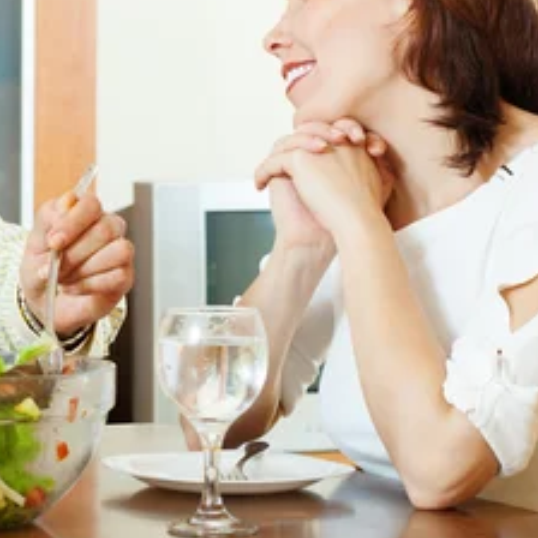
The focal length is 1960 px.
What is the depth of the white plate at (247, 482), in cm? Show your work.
Endpoints: (109, 468), (354, 468)
Physical span ≈ 22.8 cm
Apparent span = 354 − 109 = 245 px
Depth = focal length × physical span ÷ apparent span = 1960 × 22.8 ÷ 245 = 182.4 cm
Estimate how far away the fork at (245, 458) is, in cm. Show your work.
Endpoints: (262, 439), (226, 476)
Physical span ≈ 4.8 cm
Apparent span = √((262 − 226)² + (476 − 439)²) = 52 px
Depth = focal length × physical span ÷ apparent span = 1960 × 4.8 ÷ 52 = 180.9 cm
